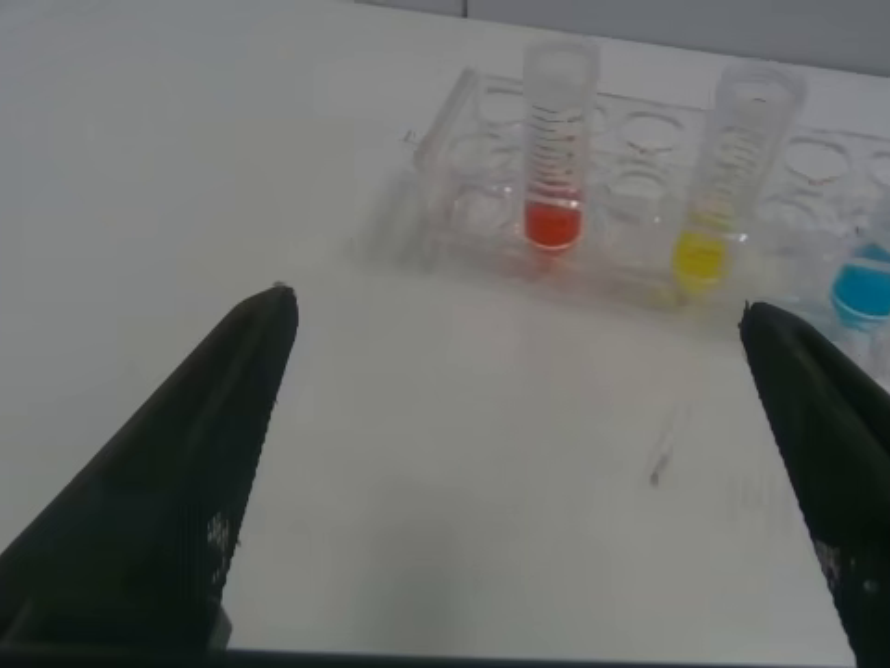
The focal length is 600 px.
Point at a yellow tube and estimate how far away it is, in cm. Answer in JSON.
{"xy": [724, 186], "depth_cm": 25.5}
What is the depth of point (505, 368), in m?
0.298
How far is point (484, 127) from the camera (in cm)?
40.8
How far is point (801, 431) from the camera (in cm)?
9.8
